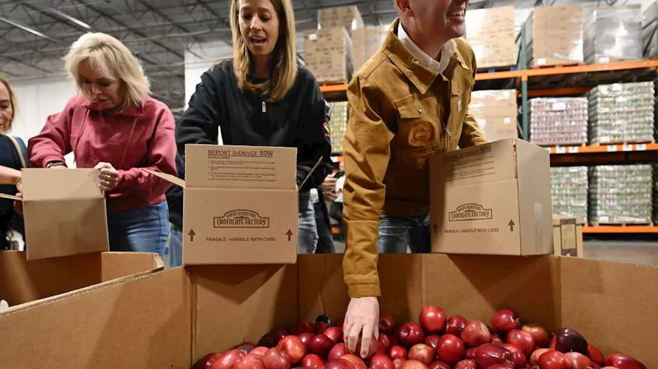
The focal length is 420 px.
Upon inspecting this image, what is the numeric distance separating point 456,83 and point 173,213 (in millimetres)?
1774

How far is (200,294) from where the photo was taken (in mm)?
1457

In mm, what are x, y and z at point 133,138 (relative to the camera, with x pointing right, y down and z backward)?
(-956, -224, -2042)

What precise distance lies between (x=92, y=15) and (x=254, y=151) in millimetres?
12844

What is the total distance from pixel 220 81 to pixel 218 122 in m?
0.19

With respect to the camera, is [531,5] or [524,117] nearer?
[524,117]

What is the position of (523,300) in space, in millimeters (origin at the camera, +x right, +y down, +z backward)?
(715, 426, -1554)

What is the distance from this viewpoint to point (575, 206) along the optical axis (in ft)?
18.0

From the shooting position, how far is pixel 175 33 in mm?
12626

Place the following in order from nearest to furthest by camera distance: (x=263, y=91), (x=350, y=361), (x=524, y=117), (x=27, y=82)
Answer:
(x=350, y=361)
(x=263, y=91)
(x=524, y=117)
(x=27, y=82)

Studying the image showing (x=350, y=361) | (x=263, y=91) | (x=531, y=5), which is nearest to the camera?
(x=350, y=361)

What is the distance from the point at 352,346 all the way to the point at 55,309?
30.9 inches

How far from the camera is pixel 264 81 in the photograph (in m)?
1.91

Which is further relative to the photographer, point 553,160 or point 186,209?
point 553,160

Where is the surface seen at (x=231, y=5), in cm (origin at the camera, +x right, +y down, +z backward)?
(-44, -81, -188)

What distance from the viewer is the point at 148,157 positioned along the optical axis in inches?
82.0

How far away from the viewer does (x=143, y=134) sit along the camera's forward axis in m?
2.06

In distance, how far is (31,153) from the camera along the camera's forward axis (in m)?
2.05

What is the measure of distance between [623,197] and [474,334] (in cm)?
511

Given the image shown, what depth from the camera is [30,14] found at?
1154 cm

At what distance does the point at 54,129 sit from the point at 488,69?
5.21 meters

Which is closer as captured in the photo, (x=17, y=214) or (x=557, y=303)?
(x=557, y=303)

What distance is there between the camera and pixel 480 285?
158cm
